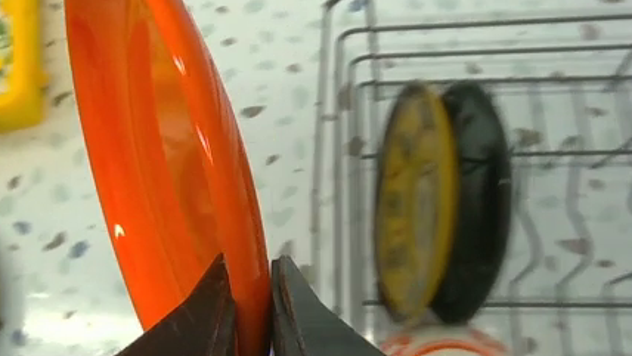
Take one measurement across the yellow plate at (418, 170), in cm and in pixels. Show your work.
Real size ≈ 13.5 cm
Edge pixels: (406, 319), (427, 88)
Size in the image = √((427 - 406)² + (319 - 88)²) = 232 px
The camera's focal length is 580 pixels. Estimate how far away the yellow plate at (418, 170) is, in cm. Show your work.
Distance = focal length · real size / size in the image = 580 · 13.5 / 232 = 33.8 cm
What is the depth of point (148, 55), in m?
0.185
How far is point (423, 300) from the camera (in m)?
0.321
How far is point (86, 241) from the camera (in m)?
0.470
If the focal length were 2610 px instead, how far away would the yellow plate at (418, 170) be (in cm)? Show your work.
Distance = focal length · real size / size in the image = 2610 · 13.5 / 232 = 151.9 cm
